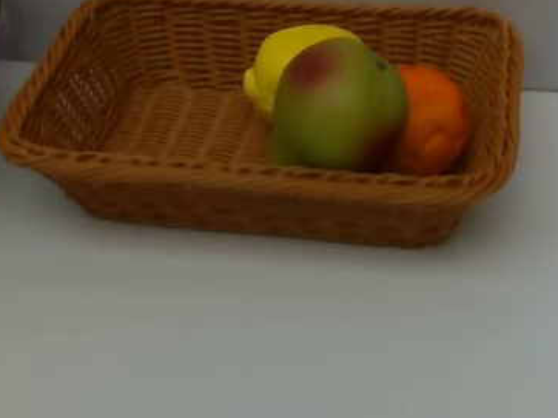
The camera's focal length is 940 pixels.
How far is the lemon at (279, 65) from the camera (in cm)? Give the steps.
Real size: about 7.0 cm
Edges: (245, 93), (329, 26)
Apparent size = sqrt((329 - 245)^2 + (93 - 26)^2) = 107 px
Distance from the camera = focal length * real size / apparent size = 940 * 7.0 / 107 = 61.5 cm
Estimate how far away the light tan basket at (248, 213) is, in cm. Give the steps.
Real size: about 30.2 cm
Edges: (11, 102), (519, 132)
Apparent size = sqrt((519 - 11)^2 + (132 - 102)^2) = 509 px
Distance from the camera = focal length * real size / apparent size = 940 * 30.2 / 509 = 55.8 cm
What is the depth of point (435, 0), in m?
0.649
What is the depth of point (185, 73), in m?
0.682
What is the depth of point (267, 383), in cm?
50.2
